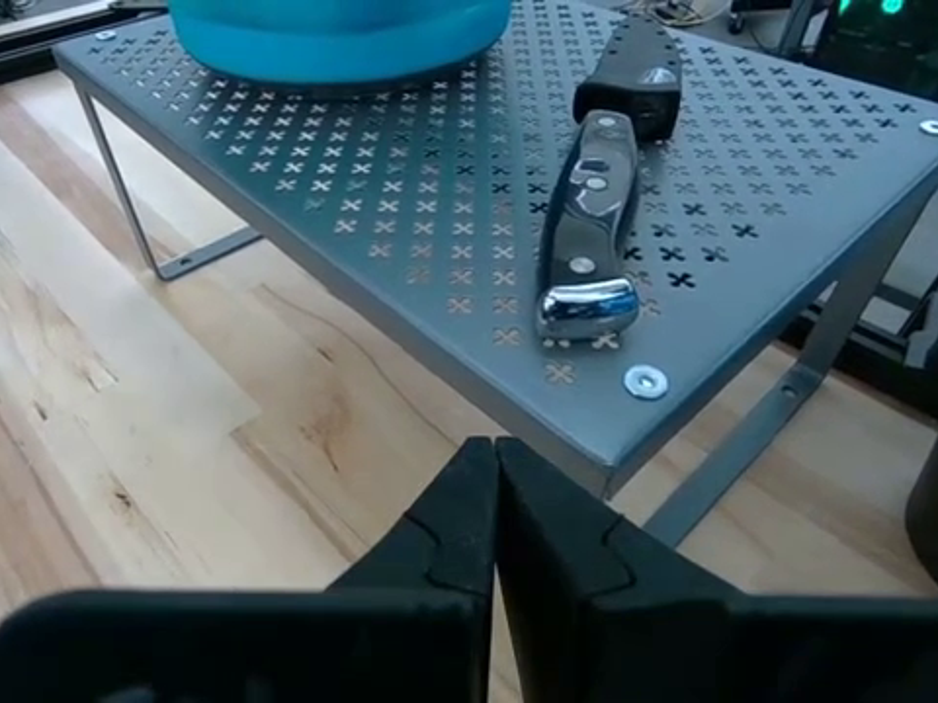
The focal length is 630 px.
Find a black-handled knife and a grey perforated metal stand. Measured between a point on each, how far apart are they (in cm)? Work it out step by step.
Black-handled knife: at (587, 299), depth: about 14.1 cm
Grey perforated metal stand: at (235, 241), depth: about 41.3 cm
Offset in the image plane: about 17.6 cm
Depth offset = 41.3 - 14.1 = 27.2 cm
Straight-line distance = sqrt(offset in the image plane^2 + depth offset^2) = sqrt(17.6^2 + 27.2^2) = 32.4 cm
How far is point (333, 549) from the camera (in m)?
0.26
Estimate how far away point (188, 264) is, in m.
0.40
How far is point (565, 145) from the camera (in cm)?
21.5
